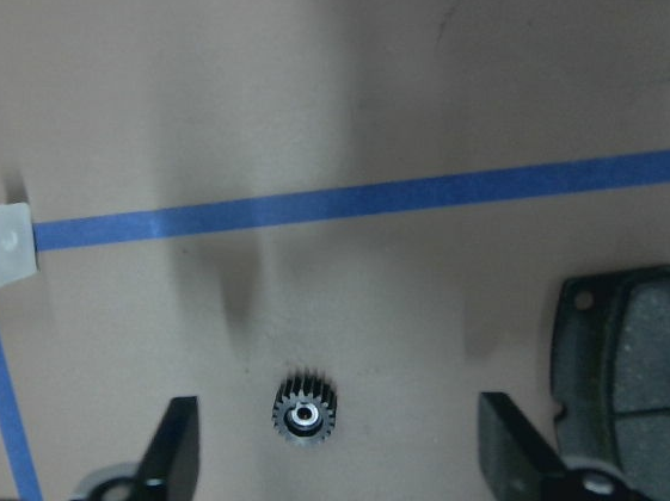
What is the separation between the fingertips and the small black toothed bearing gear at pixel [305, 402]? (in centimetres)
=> 2.8 centimetres
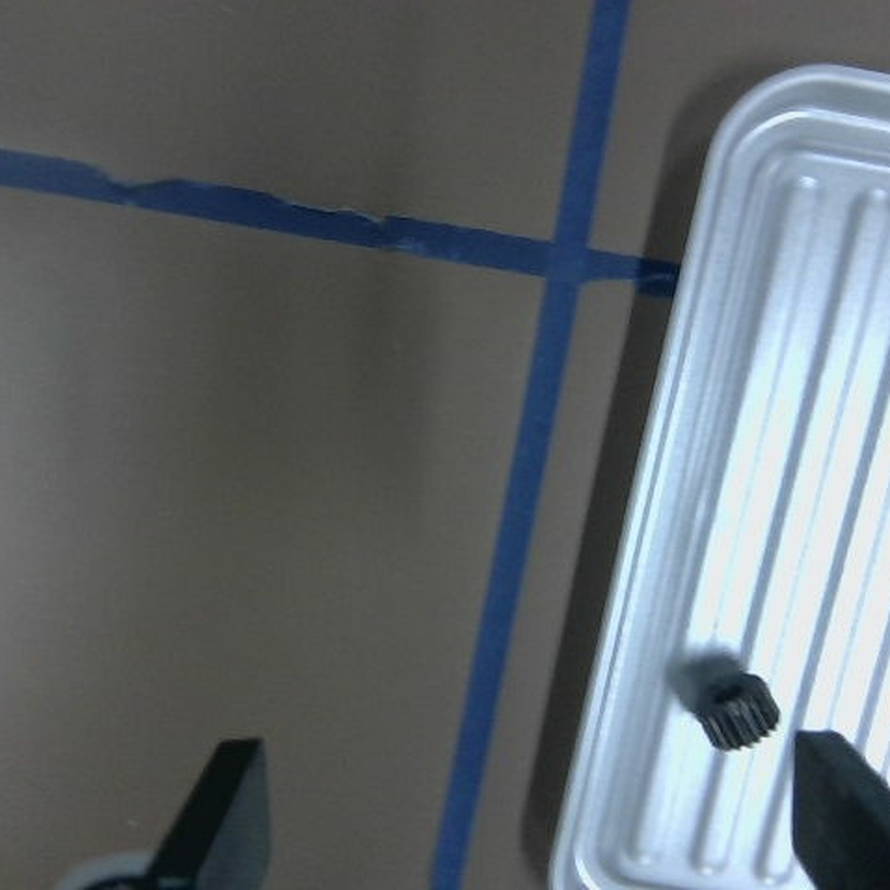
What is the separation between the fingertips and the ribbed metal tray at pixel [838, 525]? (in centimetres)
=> 13.5 centimetres
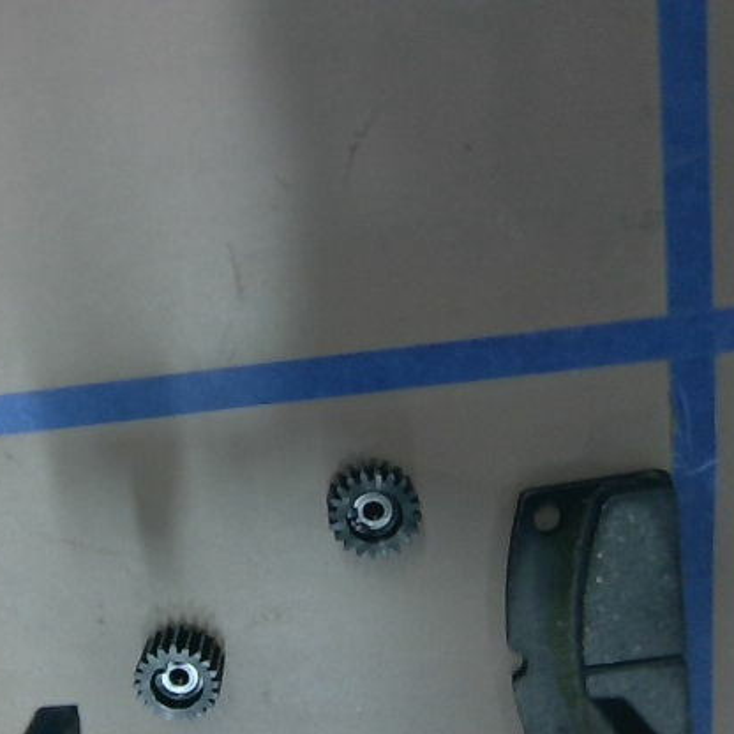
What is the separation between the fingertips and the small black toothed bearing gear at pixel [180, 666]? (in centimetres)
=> 5.3 centimetres
